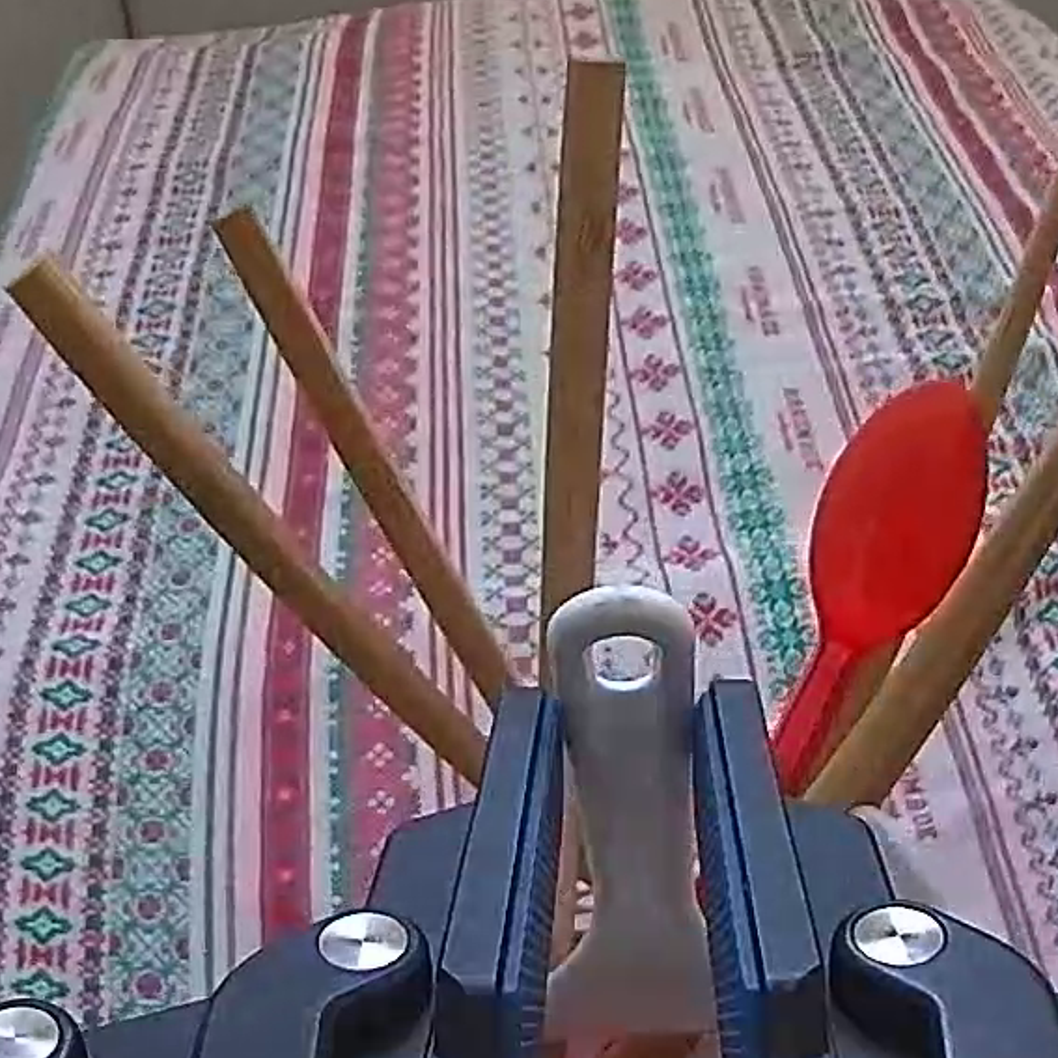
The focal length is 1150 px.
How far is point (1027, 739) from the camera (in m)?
0.325
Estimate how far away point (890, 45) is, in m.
0.615
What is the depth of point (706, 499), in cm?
38.6
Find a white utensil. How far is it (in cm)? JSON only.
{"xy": [642, 961], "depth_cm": 12.4}
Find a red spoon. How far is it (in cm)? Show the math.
Pixel: (902, 499)
Opposite edges: (808, 553), (929, 613)
Apparent size = sqrt((929 - 808)**2 + (613 - 553)**2) = 135 px
Actual size ~ 2.2 cm
Depth = focal length * actual size / apparent size = 1150 * 2.2 / 135 = 18.7 cm
